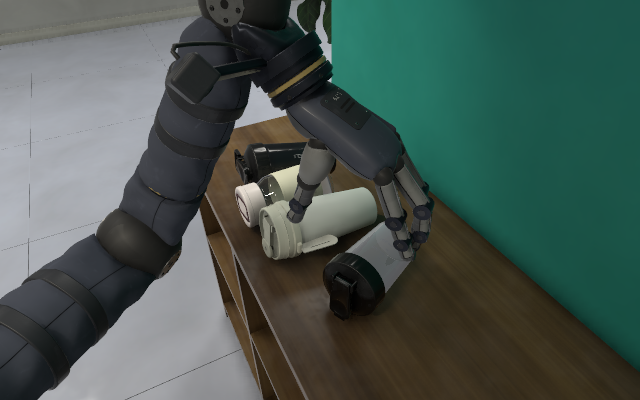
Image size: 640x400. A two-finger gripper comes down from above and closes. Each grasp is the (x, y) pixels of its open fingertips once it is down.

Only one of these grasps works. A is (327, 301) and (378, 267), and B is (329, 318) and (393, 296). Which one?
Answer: A

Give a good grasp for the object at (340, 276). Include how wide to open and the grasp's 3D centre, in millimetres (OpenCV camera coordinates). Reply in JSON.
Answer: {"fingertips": [[321, 290], [383, 273]], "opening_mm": 90, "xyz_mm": [45, 109, 577]}

